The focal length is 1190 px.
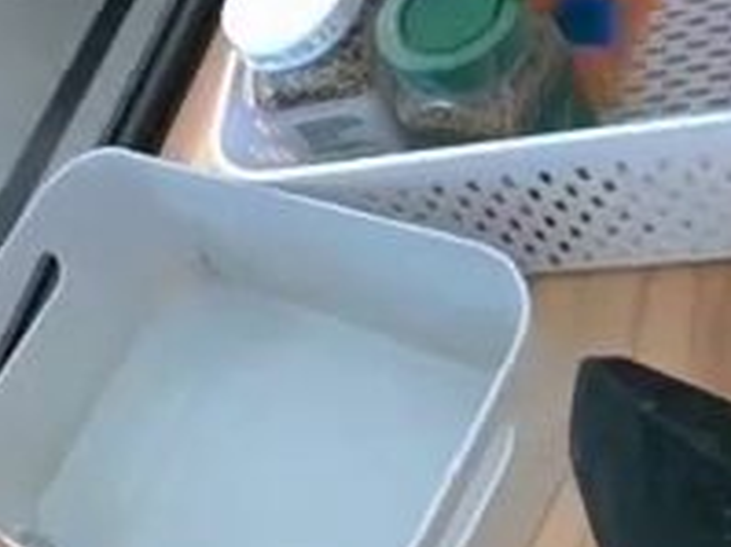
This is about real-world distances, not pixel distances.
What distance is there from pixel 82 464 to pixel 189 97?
0.18 meters

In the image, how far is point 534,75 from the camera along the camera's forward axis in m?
0.36

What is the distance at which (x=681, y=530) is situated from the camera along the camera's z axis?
0.09 m

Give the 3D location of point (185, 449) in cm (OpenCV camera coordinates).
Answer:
(-6.7, 6.5, 43.9)

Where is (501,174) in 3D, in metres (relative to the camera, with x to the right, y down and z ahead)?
(0.038, -0.029, 0.360)

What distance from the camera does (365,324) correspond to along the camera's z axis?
17.00 inches

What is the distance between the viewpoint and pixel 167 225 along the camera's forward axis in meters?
0.45

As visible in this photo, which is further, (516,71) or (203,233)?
(203,233)

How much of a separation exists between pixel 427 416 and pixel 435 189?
0.08 meters

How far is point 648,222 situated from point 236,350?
15.9 centimetres

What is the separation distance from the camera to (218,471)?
42.9 centimetres

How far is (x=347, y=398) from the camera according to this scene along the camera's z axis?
42.5cm

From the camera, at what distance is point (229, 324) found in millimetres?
460

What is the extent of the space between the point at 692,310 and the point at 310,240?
122mm

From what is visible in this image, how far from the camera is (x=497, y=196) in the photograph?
1.221ft

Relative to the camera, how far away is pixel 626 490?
102 millimetres

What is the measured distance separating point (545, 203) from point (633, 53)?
3.99 inches

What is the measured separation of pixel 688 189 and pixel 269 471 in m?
0.17

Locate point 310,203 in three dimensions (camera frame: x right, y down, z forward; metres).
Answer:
(-0.018, -0.022, 0.370)

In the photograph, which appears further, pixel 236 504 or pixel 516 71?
pixel 236 504
